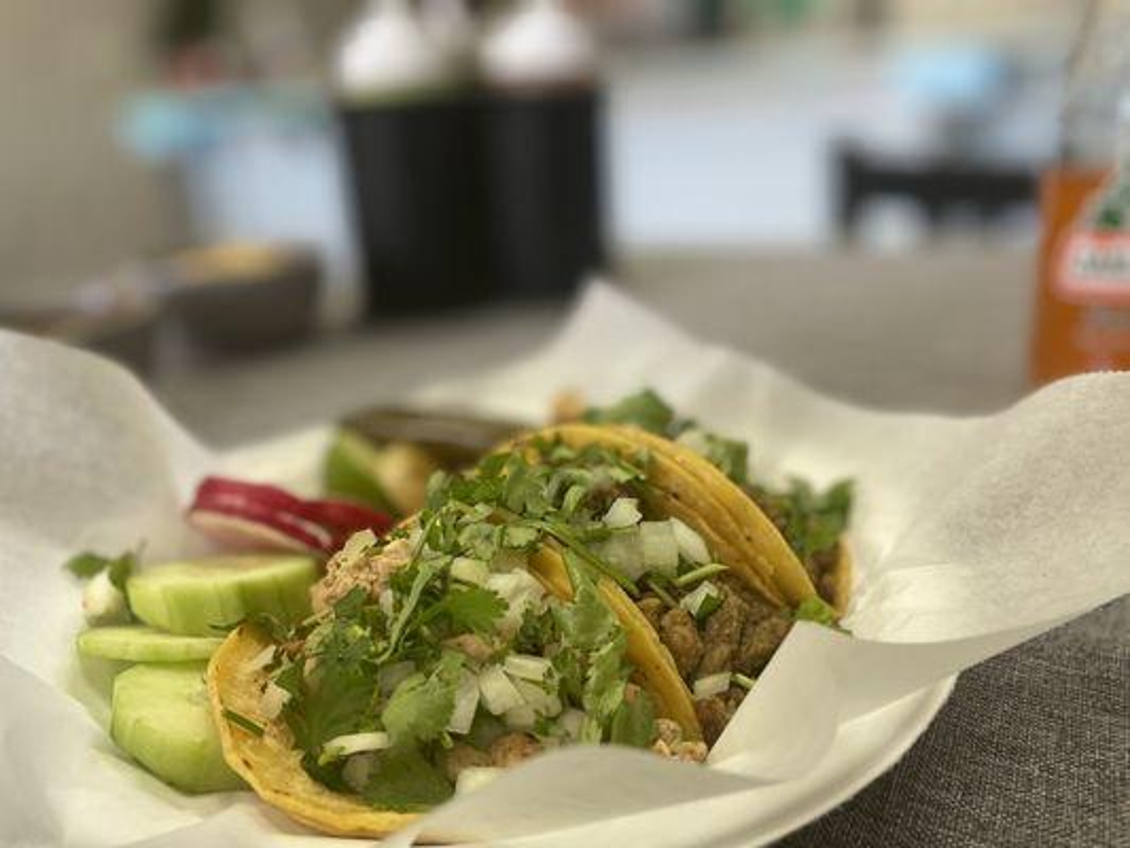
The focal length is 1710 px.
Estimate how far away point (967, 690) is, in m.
0.491
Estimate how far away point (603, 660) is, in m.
0.448
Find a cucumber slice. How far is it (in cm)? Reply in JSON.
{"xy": [221, 592], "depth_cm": 52.2}
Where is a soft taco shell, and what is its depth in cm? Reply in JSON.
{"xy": [280, 749], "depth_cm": 45.3}
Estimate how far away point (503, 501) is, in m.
0.500
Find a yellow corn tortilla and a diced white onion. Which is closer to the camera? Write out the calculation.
Yellow corn tortilla: pixel (707, 509), depth ≈ 50.8 cm
Diced white onion: pixel (359, 743), depth ≈ 44.2 cm
Compare the depths: 44.2 < 50.8
Closer to the camera: diced white onion
